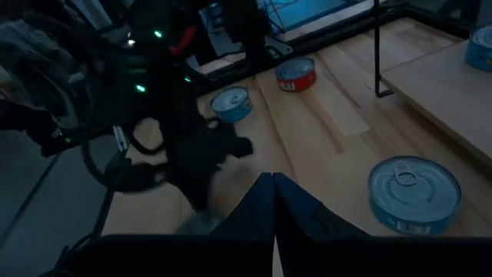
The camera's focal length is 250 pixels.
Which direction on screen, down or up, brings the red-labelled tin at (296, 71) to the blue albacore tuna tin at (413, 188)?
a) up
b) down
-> b)
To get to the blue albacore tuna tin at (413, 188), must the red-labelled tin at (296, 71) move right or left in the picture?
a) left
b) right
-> b)
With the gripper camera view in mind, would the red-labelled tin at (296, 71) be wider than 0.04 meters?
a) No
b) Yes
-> b)
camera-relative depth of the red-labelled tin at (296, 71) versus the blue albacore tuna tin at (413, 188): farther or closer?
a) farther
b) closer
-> a)
